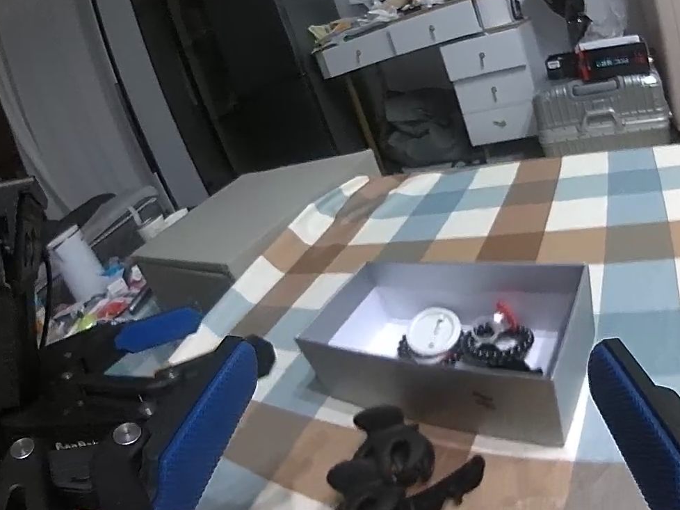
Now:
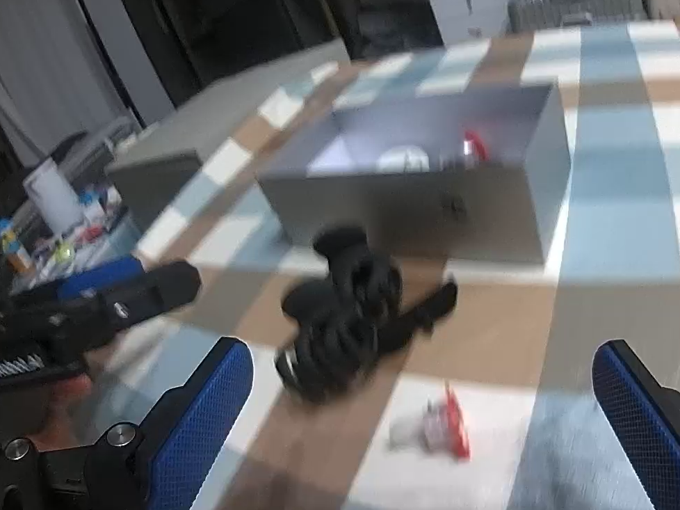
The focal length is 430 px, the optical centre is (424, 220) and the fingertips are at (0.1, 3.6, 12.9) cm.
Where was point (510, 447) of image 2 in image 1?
out of view
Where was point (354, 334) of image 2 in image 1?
out of view
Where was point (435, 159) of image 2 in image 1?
[466, 324]
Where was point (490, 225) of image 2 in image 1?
[516, 413]
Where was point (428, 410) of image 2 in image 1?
out of view
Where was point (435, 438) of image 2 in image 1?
out of view
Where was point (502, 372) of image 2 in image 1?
out of view
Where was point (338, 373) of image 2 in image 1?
out of view
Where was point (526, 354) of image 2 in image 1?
out of view
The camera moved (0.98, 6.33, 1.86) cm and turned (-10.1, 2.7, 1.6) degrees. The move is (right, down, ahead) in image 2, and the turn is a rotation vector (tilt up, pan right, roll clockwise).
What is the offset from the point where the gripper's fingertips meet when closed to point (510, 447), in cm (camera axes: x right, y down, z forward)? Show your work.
Match in image 1: out of view, so can't triangulate
Estimated depth ~ 14.7 cm
Right of the camera ~ 3.3 cm
Down from the camera ~ 8.8 cm
Offset = (right, down, depth) - fingertips = (3.3, 8.8, 14.7) - (0.1, 3.6, 12.9) = (3.2, 5.2, 1.8) cm
Between the fingers? no
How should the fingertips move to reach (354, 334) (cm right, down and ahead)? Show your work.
Match in image 1: out of view, so can't triangulate
Estimated depth ~ 17.5 cm
Right of the camera ~ -2.9 cm
Down from the camera ~ 4.8 cm
Offset = (right, down, depth) - fingertips = (-2.9, 4.8, 17.5) - (0.1, 3.6, 12.9) = (-3.0, 1.2, 4.6) cm
Between the fingers? no
